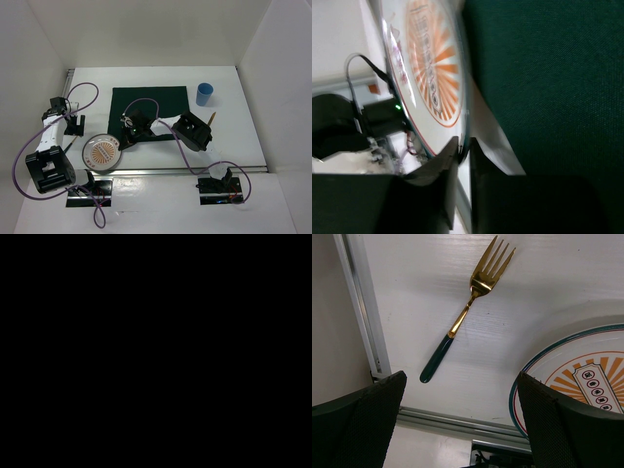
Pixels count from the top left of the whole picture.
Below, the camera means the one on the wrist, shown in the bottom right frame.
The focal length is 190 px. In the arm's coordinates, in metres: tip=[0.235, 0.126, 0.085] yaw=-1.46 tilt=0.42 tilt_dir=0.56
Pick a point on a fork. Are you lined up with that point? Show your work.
Fork: pixel (482, 283)
Spot straight below the gripper: (476, 335)
Gap right in the image ≈ 0.005 m
Gap up in the image ≈ 0.057 m
Image right, in the arm's axes = (cos(yaw), sin(yaw)) = (cos(-1.46), sin(-1.46)) = (0.111, -0.994)
Image up, in the arm's axes = (-sin(yaw), cos(yaw)) = (0.994, 0.111)
Move = gap right × image right + gap up × image up = 0.005 × (0.111, -0.994) + 0.057 × (0.994, 0.111) = (0.057, 0.001) m
Target = tip + move = (0.235, 0.126) + (0.057, 0.001) = (0.292, 0.127) m
Length of the move = √(0.057² + 0.001²) = 0.057 m
Lined up (within 0.02 m)? 0.057 ≥ 0.02, so no
